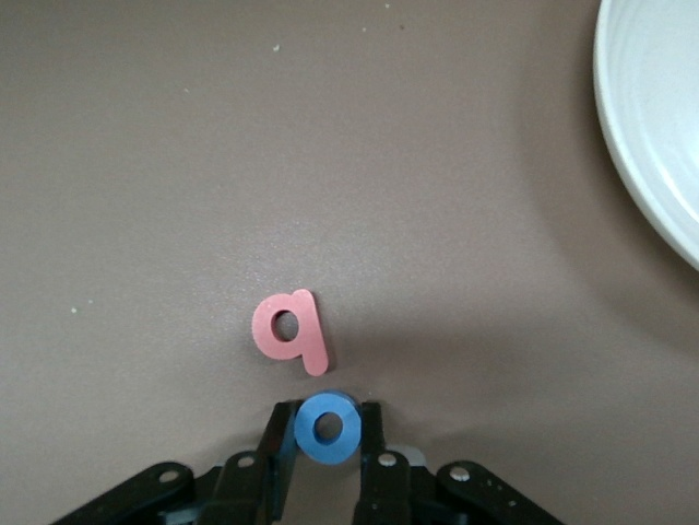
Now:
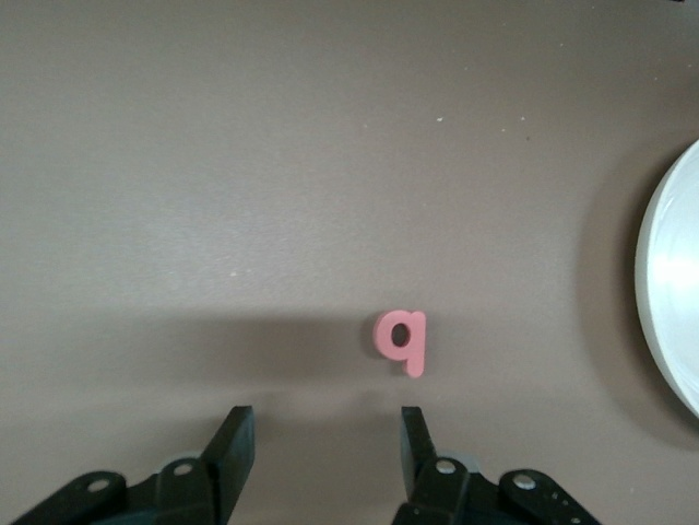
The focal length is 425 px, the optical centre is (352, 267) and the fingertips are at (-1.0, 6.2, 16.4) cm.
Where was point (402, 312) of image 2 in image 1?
[279, 296]
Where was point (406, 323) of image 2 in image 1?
[289, 308]
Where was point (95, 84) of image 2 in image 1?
out of view
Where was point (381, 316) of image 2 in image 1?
[256, 309]
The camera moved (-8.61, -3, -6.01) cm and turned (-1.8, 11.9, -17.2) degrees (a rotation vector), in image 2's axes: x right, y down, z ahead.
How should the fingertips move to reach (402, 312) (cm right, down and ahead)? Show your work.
Match in image 1: (279, 296)
Lens distortion: small
Without the rotation = (279, 296) rotated by (1.8, -11.9, 17.2) degrees = (181, 246)
Shift in x = 181 - 402 = -221 px
Pixels from centre = 181 - 352 = -171 px
Depth = (focal length · move right - pixels from centre · move ahead) / shift = (425 · (-8.61) - (-171) · (-6.01)) / (-221) = (-3659.25 - 1027.71) / (-221) = -4686.96 / (-221) = 21.2 cm
Right of the camera = (x - centre x) · depth / focal length = (402 - 352) · 21.2 / 425 = 2.5 cm
Down from the camera = (y - centre y) · depth / focal length = (312 - 267) · 21.2 / 425 = 2.2 cm
Offset = (right, down, depth) - fingertips = (2.5, 2.2, 21.2) - (-1.0, 6.2, 16.4) = (3.5, -4.0, 4.8) cm
If I closed now, would that point be between the fingertips? no
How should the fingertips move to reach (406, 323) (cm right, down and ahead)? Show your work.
Match in image 1: (289, 308)
Lens distortion: small
Without the rotation = (289, 308) rotated by (1.8, -11.9, 17.2) degrees = (188, 261)
Shift in x = 188 - 406 = -218 px
Pixels from centre = 188 - 352 = -164 px
Depth = (focal length · move right - pixels from centre · move ahead) / shift = (425 · (-8.61) - (-164) · (-6.01)) / (-218) = (-3659.25 - 985.64) / (-218) = -4644.89 / (-218) = 21.3 cm
Right of the camera = (x - centre x) · depth / focal length = (406 - 352) · 21.3 / 425 = 2.7 cm
Down from the camera = (y - centre y) · depth / focal length = (323 - 267) · 21.3 / 425 = 2.8 cm
Offset = (right, down, depth) - fingertips = (2.7, 2.8, 21.3) - (-1.0, 6.2, 16.4) = (3.7, -3.4, 4.9) cm
If I closed now, would that point be between the fingertips? no
